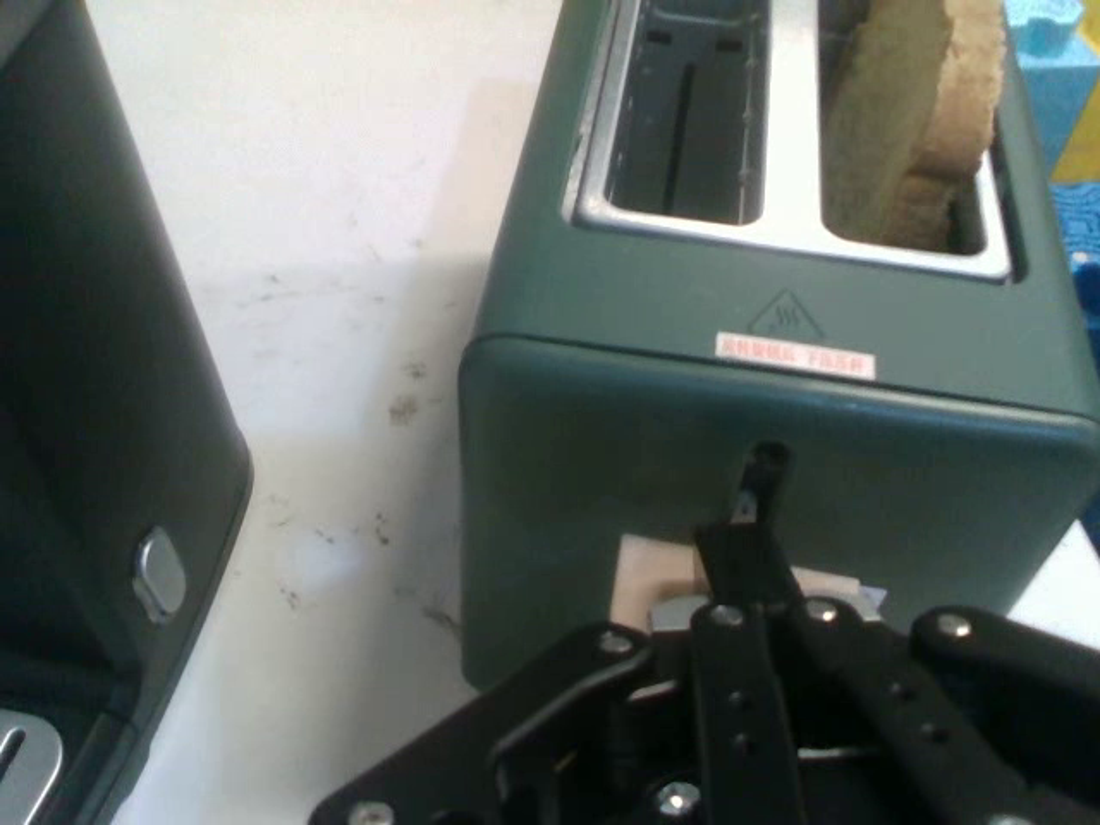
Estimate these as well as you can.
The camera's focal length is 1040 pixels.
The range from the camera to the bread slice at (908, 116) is 25 cm.
